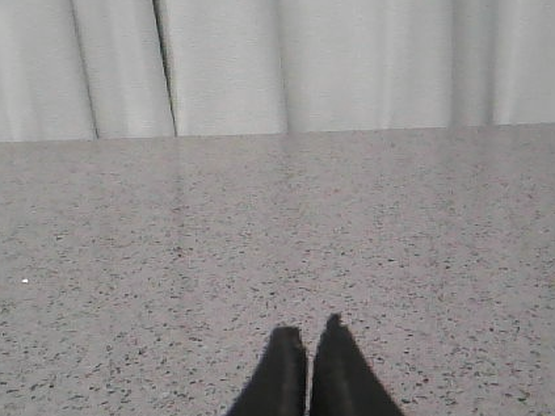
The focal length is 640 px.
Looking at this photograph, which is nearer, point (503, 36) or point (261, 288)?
point (261, 288)

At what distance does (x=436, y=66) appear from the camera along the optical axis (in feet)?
1.939

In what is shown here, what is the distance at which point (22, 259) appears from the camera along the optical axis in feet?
1.278

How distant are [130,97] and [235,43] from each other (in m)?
0.110

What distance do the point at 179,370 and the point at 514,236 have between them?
0.715 feet

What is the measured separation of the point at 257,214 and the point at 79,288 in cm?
12.8

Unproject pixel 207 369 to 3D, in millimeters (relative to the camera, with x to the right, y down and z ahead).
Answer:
(-29, 69, 281)

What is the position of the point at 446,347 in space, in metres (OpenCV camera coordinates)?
(0.075, 0.062, 0.286)

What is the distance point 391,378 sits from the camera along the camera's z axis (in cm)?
26.8

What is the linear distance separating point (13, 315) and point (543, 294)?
0.265 meters

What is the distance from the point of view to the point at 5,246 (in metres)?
0.406

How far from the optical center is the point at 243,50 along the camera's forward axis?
582 millimetres

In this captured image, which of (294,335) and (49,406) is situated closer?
(294,335)

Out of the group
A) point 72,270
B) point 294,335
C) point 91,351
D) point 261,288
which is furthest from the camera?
point 72,270

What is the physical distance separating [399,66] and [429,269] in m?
0.287

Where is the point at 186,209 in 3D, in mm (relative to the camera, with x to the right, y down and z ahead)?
(-62, 1, 449)

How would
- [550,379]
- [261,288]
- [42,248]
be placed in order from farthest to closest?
[42,248] → [261,288] → [550,379]

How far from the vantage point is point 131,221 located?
0.434 metres

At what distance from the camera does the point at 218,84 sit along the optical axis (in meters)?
0.594

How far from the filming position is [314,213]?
43.2 cm

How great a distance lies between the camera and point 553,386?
0.258 meters

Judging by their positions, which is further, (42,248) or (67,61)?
(67,61)

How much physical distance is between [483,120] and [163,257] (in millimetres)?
382
